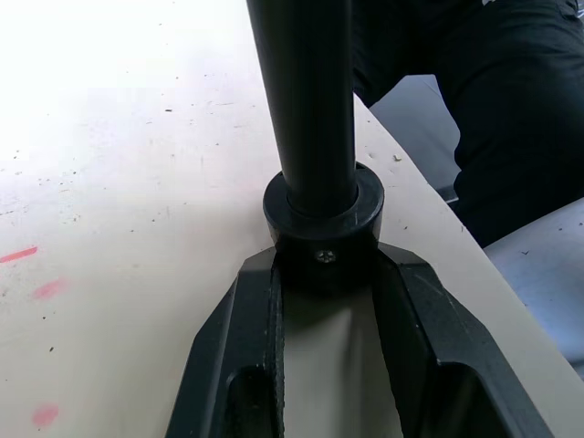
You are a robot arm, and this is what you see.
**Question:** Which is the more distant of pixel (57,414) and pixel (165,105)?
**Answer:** Pixel (165,105) is the farther one.

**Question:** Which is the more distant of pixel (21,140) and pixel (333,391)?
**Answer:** Pixel (21,140) is the farther one.

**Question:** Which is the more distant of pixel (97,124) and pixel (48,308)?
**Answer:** Pixel (97,124) is the farther one.

